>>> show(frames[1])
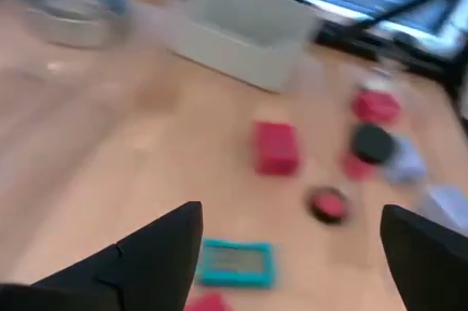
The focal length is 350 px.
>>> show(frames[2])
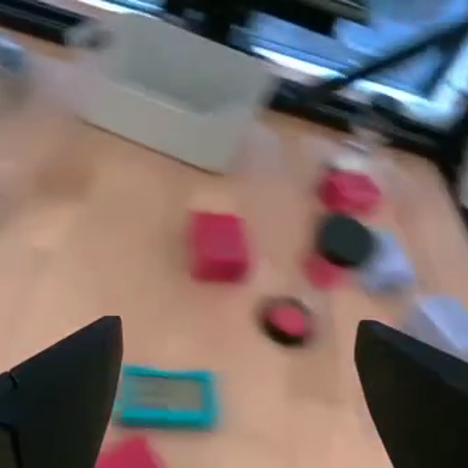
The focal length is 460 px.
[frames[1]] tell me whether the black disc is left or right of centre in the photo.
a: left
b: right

b

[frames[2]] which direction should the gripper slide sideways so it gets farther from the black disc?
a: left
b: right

a

